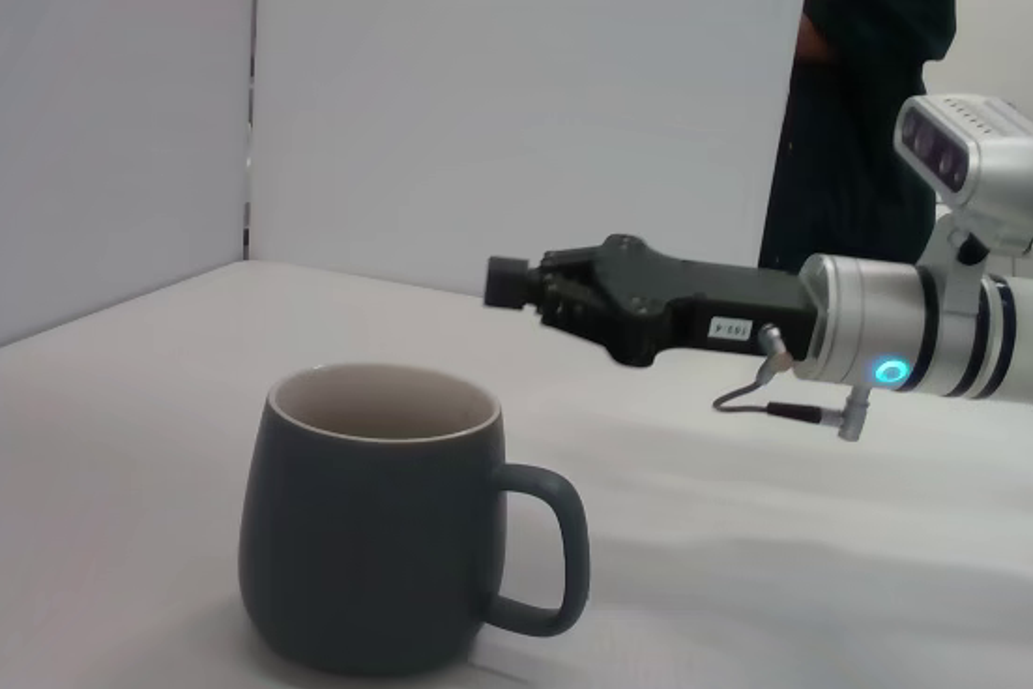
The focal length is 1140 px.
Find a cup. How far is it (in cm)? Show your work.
Location: (382, 476)
Edges: (242, 519), (584, 519)
Span in the image = 584 - 242 = 342 px
Real span ≈ 11.6 cm
Depth = focal length × real span / span in the image = 1140 × 11.6 / 342 = 38.7 cm
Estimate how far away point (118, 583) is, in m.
0.427
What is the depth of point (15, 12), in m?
0.611
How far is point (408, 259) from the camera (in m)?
0.871
